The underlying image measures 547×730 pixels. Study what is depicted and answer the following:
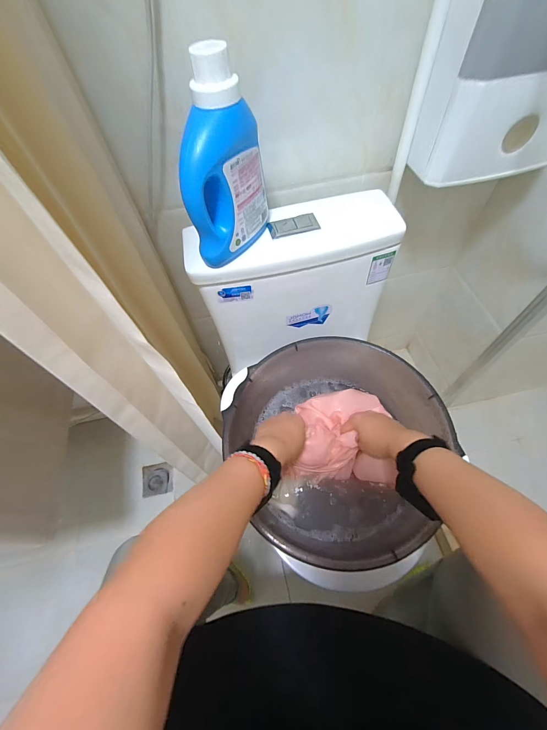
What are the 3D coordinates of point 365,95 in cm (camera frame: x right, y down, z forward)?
(14.9, -43.4, 49.5)

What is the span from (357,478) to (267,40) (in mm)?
673

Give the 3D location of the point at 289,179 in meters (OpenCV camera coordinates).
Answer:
(0.030, -0.344, 0.570)

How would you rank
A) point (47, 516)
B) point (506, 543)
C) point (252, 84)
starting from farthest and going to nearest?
1. point (47, 516)
2. point (252, 84)
3. point (506, 543)

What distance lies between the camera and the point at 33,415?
715 mm

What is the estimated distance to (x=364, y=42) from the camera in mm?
441

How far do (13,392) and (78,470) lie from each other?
0.421 metres

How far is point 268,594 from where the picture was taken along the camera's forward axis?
2.735 ft

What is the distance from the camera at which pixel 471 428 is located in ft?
3.616

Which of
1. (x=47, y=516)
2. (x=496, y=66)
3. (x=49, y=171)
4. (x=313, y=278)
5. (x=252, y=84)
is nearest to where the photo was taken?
(x=49, y=171)

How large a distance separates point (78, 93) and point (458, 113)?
19.55 inches

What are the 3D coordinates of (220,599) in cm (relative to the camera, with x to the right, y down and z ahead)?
(-11.5, 51.4, 67.3)

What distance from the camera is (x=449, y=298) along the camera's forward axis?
926 millimetres

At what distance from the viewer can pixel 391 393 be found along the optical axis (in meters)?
0.599

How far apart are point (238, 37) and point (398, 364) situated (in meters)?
0.542

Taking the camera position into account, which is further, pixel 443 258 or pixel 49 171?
pixel 443 258

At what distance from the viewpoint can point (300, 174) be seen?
568 mm

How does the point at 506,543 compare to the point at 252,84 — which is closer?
the point at 506,543

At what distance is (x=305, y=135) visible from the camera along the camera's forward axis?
520 millimetres

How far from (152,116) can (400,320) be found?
36.62 inches

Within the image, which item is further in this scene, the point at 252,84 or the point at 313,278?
the point at 313,278

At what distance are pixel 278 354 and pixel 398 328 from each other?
70.8 centimetres

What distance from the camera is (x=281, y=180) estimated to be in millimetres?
567
